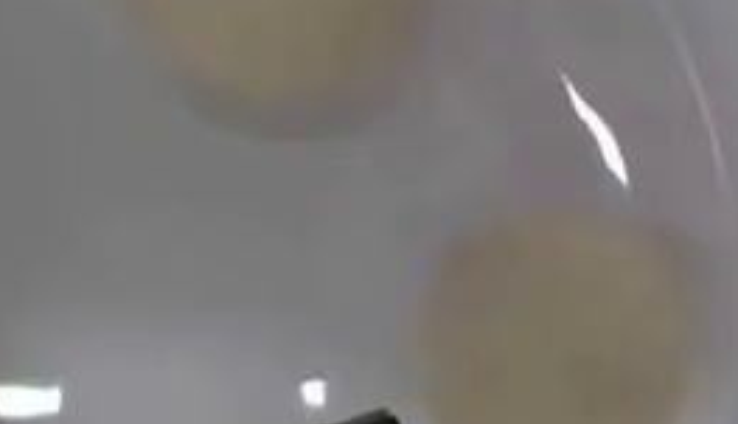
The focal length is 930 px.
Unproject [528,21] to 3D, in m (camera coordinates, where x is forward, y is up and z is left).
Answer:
(0.283, 0.059, -0.050)

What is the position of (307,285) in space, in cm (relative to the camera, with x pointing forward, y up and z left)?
(27.2, -2.1, 1.6)

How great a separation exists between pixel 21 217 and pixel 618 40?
0.592 ft

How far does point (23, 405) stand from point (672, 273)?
195mm

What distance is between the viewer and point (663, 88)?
0.970 ft

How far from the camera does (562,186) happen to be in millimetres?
289

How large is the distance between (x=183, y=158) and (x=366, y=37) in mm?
61

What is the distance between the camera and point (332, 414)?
0.895 feet

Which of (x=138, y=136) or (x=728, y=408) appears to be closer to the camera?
(x=138, y=136)

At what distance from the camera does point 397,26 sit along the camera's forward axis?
0.274 metres

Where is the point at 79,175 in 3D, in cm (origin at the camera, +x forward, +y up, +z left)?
(25.8, 1.0, 7.3)

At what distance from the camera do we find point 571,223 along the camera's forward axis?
11.40 inches

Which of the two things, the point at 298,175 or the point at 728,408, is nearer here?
the point at 298,175

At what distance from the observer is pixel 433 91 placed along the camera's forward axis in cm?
27.9

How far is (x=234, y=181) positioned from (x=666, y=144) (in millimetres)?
139

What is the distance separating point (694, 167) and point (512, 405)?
0.329 ft

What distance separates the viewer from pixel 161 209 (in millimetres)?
263

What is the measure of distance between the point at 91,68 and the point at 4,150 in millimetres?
29

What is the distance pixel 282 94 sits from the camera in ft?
0.883

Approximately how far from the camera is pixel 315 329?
0.893ft
